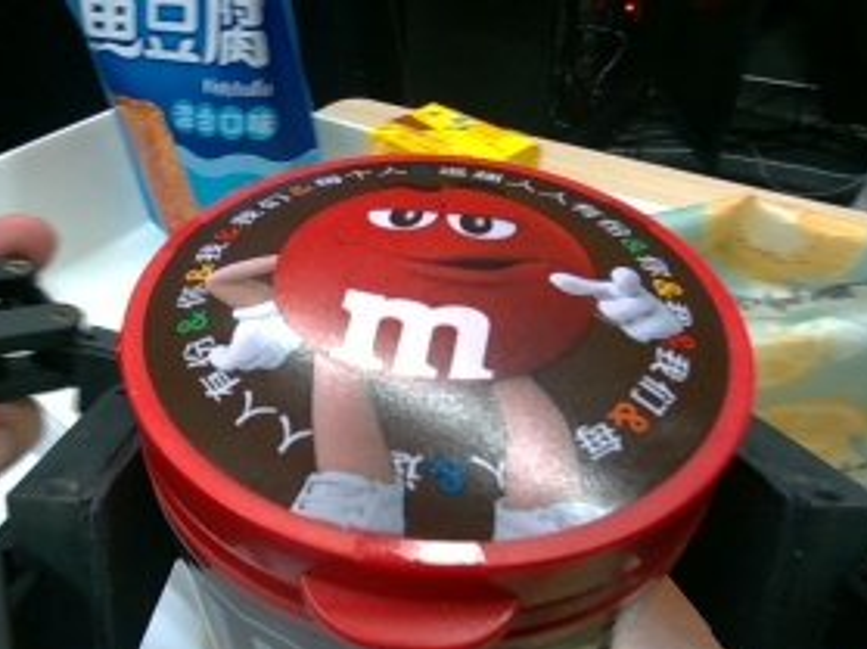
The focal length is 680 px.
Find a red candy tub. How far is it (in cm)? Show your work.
Location: (436, 349)
Endpoints: (147, 450), (734, 450)
Span in the image = 734 - 147 = 587 px
Real span: about 5.4 cm
Depth = focal length * real span / span in the image = 680 * 5.4 / 587 = 6.3 cm
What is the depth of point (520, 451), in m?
0.061
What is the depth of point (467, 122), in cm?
28.0
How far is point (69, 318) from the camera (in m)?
0.157
